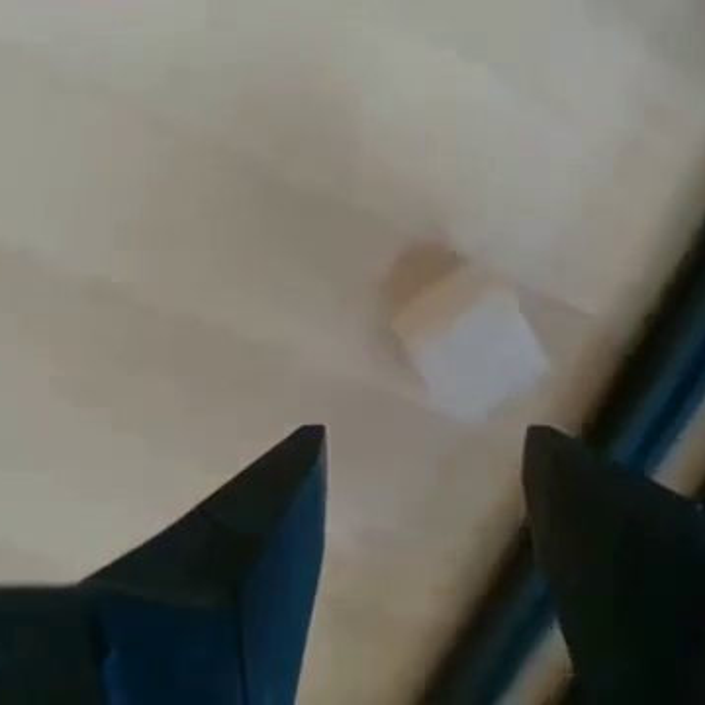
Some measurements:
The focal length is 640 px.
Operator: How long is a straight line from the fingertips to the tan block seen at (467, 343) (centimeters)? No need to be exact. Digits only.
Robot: 6
